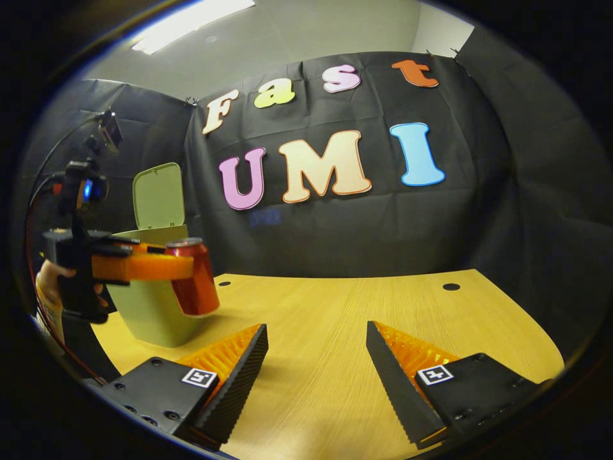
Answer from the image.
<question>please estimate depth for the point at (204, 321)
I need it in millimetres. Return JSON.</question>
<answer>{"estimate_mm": 460}</answer>
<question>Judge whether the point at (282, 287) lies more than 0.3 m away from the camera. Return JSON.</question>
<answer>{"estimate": true}</answer>
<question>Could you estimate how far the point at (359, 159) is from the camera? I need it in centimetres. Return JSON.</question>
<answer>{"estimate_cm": 72.4}</answer>
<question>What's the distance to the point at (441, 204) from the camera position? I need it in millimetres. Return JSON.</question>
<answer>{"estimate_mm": 622}</answer>
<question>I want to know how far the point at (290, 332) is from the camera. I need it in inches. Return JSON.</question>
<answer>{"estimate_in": 15.3}</answer>
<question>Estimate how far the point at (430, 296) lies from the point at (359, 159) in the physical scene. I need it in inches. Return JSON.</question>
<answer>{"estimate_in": 22.6}</answer>
